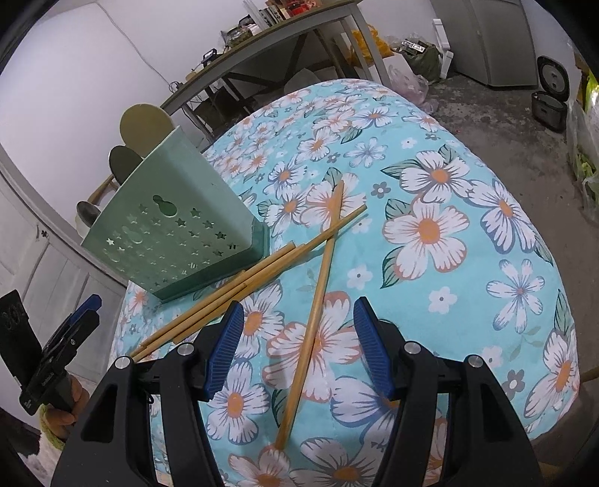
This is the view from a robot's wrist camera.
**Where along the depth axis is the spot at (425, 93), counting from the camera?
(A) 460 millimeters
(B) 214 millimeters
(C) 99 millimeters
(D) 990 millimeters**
D

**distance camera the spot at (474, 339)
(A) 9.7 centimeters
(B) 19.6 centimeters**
A

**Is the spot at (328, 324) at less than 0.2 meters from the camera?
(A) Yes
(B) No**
A

